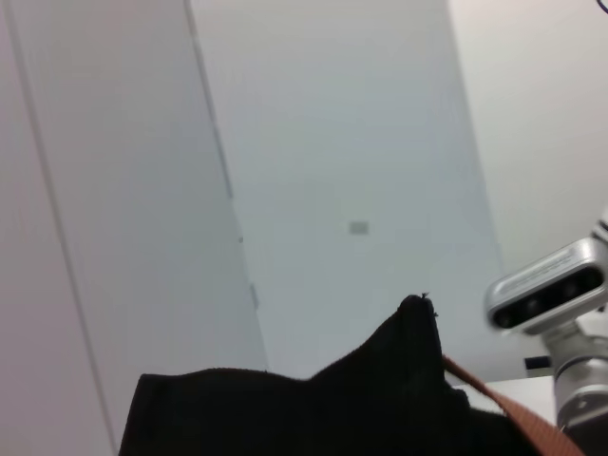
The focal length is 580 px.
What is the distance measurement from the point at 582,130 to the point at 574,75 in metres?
0.08

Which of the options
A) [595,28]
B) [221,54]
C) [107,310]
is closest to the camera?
[107,310]

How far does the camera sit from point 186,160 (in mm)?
893

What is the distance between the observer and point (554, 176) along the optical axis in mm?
889

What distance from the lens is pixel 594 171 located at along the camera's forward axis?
875mm

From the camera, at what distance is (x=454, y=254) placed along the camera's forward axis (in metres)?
0.94

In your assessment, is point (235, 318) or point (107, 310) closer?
point (107, 310)

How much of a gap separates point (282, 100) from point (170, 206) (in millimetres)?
283

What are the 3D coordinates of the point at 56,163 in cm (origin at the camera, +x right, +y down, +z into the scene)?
(-25.8, -7.2, 62.4)

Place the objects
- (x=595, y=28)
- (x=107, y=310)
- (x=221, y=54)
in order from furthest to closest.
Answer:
(x=221, y=54), (x=595, y=28), (x=107, y=310)

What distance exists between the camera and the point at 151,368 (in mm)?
719

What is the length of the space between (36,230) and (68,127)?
136 millimetres

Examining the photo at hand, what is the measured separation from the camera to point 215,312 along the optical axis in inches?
35.24

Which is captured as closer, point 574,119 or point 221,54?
point 574,119

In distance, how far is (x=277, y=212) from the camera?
1.00m

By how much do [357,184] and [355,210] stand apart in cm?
4.3

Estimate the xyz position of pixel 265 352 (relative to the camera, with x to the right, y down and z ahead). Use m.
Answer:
(-0.058, 0.219, 1.038)

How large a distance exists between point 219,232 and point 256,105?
0.23 meters

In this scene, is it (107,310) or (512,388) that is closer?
(107,310)

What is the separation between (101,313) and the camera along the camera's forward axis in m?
0.65

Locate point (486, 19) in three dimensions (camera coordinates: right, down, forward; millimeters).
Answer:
(285, -320, 883)

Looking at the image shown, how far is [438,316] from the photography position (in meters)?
0.95

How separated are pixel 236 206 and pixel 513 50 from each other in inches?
19.97
